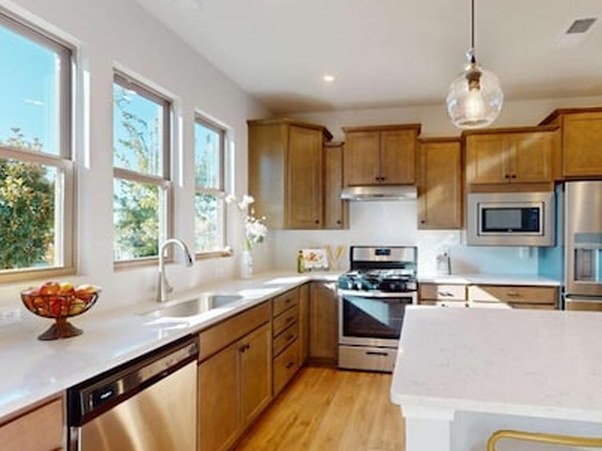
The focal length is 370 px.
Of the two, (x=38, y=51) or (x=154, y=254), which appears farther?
(x=154, y=254)

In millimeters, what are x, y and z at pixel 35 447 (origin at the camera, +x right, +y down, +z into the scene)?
(-749, 642, 1190)

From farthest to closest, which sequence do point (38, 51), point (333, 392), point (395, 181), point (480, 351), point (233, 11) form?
point (395, 181) > point (333, 392) > point (233, 11) > point (38, 51) > point (480, 351)

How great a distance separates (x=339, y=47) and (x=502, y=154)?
185 cm

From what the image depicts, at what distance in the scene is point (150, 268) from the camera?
2561mm

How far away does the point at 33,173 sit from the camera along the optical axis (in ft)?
6.49

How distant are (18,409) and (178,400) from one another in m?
0.72

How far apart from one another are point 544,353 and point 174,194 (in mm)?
2543

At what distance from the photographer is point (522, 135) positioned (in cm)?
326

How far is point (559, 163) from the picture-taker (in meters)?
3.11

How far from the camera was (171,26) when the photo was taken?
8.84ft

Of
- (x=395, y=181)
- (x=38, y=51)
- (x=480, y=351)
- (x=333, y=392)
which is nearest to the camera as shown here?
(x=480, y=351)

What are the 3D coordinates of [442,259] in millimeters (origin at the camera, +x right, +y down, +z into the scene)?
(1530, 361, 3737)

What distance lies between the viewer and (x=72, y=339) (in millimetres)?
1681

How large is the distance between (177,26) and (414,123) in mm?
2477

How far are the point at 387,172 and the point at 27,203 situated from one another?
283 cm

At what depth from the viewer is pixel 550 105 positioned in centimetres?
356

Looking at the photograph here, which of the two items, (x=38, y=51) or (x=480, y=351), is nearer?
(x=480, y=351)

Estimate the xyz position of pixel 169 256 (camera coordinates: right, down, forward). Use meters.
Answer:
(-0.91, 0.22, 2.84)

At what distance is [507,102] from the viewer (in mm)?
3659

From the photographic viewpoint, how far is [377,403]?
2789 millimetres

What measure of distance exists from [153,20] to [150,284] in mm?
1713

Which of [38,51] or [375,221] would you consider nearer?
[38,51]
